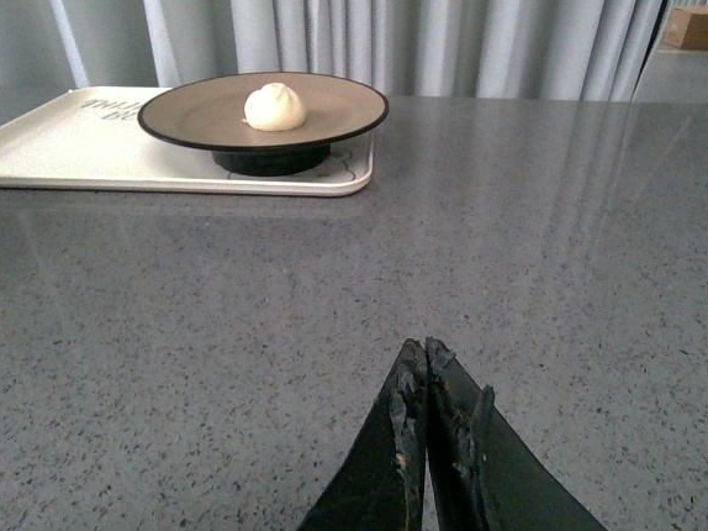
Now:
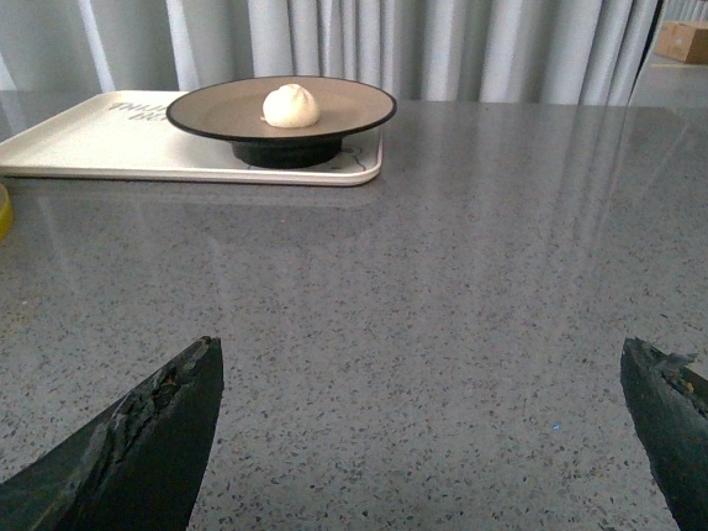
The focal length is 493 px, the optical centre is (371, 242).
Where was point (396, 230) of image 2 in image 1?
[388, 249]
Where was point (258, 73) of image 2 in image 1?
[242, 67]
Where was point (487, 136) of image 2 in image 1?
[485, 137]
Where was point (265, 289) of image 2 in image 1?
[242, 323]
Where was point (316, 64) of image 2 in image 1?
[303, 58]
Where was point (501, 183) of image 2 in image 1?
[501, 192]
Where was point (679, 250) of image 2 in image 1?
[695, 270]
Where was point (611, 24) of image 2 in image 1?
[615, 16]
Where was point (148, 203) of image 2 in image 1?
[117, 217]
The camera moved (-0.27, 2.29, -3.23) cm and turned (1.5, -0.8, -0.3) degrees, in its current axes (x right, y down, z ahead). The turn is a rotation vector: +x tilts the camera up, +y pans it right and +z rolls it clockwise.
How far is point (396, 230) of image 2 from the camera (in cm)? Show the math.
Match in image 1: (388, 249)
Lens distortion: small
Without the rotation = (388, 249) rotated by (-1.5, 0.8, 0.3) degrees = (395, 262)
Disparity in y = 262 - 230 = 32 px
Pixels from centre = 262 - 242 = 20 px
Depth = (focal length * move down - pixels from centre * move ahead) / disparity = (493 * 2.29 - 20 * (-3.23)) / 32 = (1128.97 - (-64.6)) / 32 = 1193.57 / 32 = 37.3 cm
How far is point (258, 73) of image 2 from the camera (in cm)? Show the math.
Match in image 1: (242, 67)
Lens distortion: small
Without the rotation = (242, 67) rotated by (-1.5, 0.8, 0.3) degrees = (251, 81)
Disparity in y = 81 - 73 = 8 px, too small to triangulate
Depth ~ 70.7 cm
